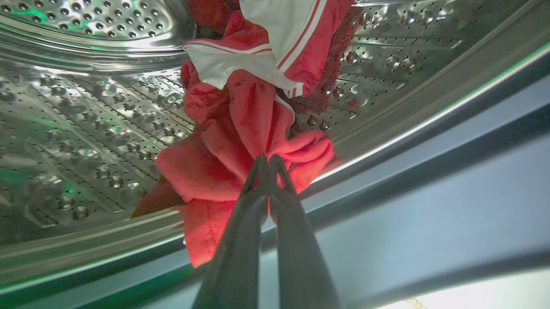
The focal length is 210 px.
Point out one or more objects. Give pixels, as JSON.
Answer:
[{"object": "perforated steel drum", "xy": [86, 129]}]

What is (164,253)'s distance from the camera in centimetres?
13.5

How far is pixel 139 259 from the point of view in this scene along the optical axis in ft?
0.432

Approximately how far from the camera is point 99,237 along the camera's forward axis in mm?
128
